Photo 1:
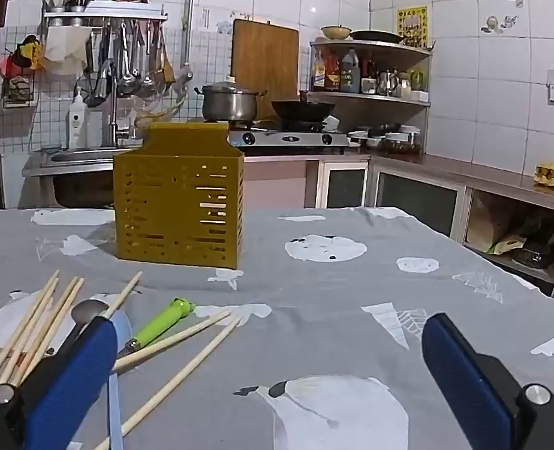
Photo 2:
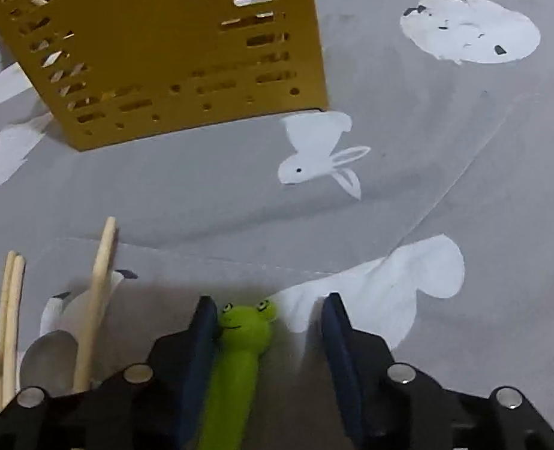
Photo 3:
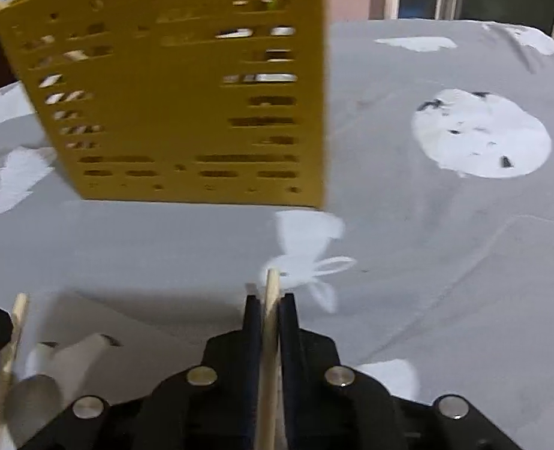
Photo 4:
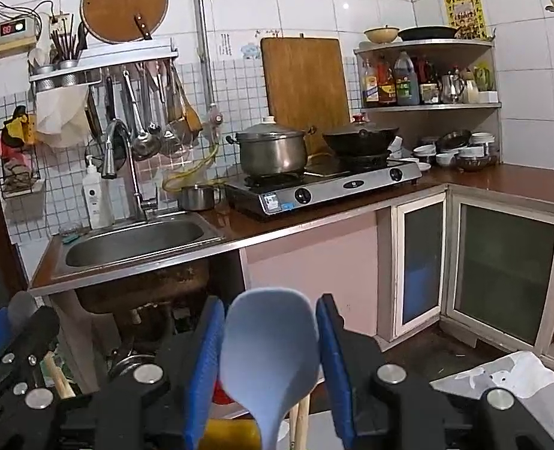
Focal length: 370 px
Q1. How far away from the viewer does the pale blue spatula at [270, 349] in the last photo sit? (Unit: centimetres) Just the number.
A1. 10.8

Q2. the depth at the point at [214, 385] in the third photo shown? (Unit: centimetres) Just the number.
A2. 7.2

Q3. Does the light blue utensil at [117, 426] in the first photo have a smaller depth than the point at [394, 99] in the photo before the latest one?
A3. Yes

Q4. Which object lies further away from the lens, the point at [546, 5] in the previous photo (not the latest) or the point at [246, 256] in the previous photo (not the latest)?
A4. point at [546, 5] in the previous photo (not the latest)

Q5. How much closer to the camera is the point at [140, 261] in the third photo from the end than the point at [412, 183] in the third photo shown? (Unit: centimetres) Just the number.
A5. 4.9

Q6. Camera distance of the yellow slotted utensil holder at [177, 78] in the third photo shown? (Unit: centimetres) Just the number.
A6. 14.1

